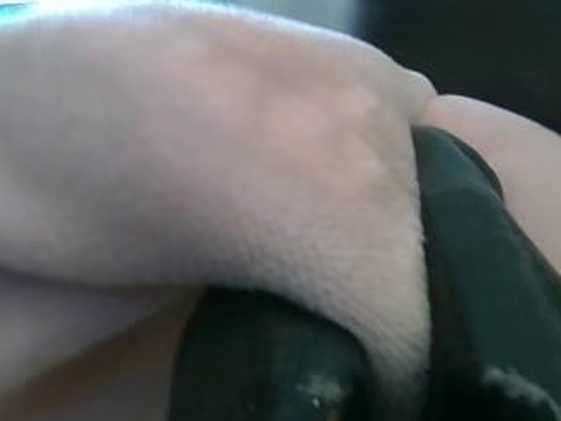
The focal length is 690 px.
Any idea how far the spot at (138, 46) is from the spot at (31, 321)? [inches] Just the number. 1.1
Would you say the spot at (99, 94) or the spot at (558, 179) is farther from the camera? spot at (558, 179)
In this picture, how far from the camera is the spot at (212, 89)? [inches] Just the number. 2.5
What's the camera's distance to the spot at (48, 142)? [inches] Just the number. 2.4
